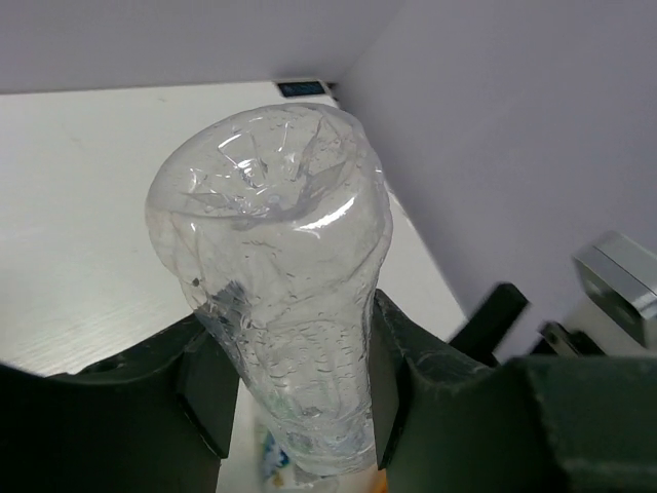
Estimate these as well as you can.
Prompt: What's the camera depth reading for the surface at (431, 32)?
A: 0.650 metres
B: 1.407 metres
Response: A

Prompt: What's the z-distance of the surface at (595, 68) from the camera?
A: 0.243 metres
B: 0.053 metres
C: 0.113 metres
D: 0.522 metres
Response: D

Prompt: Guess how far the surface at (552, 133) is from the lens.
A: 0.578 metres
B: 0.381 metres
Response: A

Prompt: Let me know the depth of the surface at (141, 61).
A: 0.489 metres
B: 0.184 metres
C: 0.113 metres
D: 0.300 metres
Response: A

